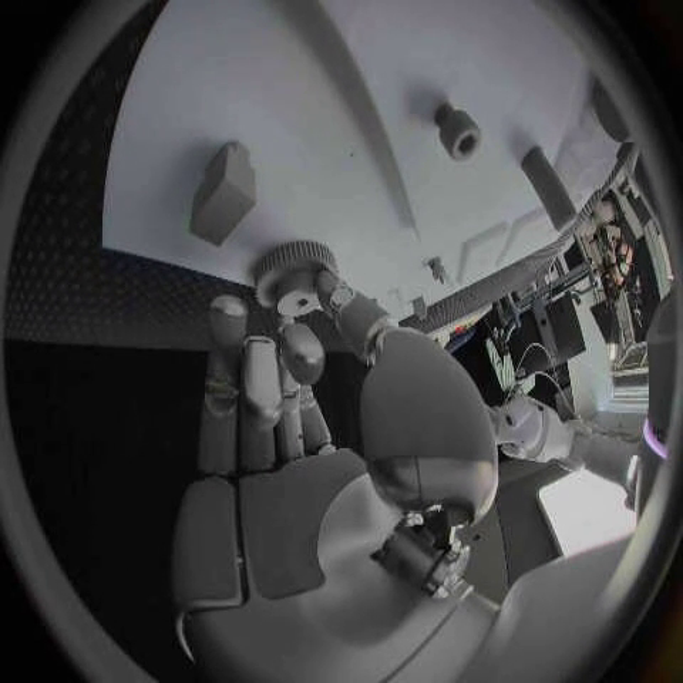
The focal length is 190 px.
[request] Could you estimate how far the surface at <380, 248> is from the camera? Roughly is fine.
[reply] 14 cm.
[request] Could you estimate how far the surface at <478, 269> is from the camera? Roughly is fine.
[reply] 21 cm.
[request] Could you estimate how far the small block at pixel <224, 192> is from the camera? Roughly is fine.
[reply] 4 cm.
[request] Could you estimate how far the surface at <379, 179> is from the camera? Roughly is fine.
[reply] 8 cm.
